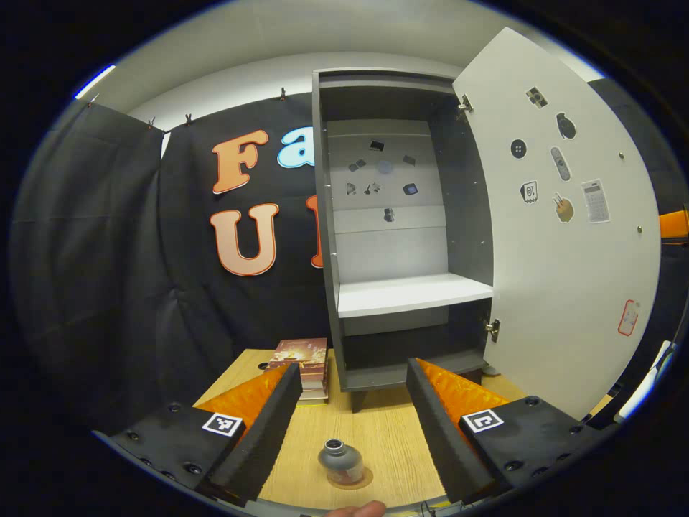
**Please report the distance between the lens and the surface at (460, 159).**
20.0 in

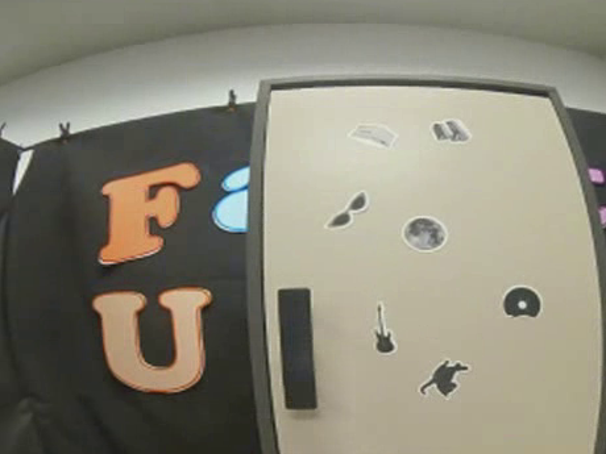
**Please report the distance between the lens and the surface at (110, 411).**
42.5 in

